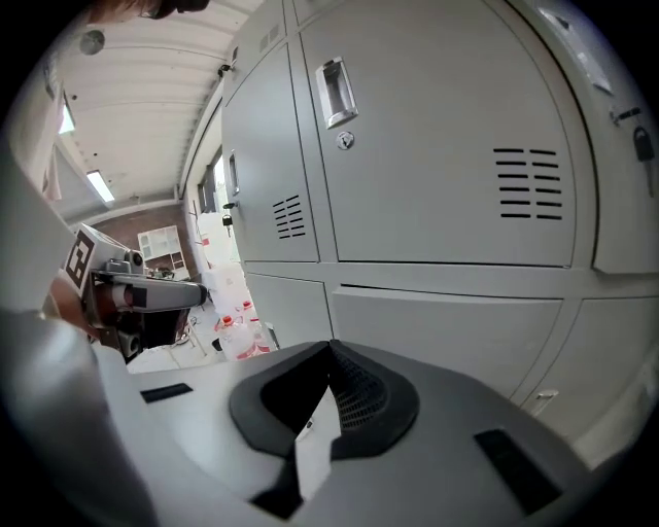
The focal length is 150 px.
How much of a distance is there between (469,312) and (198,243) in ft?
12.90

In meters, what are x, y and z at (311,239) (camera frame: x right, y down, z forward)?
(-0.027, -0.037, 0.218)

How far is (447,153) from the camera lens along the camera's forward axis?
3.87 inches

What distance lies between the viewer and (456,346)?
0.14 meters

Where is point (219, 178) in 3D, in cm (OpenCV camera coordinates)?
(-181.2, -142.2, 203.9)

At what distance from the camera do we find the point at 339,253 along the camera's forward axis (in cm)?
19.8

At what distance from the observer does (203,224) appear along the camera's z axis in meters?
1.09

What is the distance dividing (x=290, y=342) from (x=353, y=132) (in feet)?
1.37

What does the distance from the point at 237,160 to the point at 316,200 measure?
0.26 m

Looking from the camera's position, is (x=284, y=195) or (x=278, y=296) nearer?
(x=284, y=195)

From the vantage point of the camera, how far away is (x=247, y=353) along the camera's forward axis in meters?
1.01

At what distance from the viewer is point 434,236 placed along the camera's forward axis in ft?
0.42

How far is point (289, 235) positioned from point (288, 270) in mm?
64

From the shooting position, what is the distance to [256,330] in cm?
108.4

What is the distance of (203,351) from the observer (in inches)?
48.96

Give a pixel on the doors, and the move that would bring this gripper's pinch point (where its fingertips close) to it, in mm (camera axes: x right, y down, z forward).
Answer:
(434, 134), offset (99, -169, -9)

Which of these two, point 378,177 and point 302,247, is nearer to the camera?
point 378,177

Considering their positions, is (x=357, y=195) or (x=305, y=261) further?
(x=305, y=261)
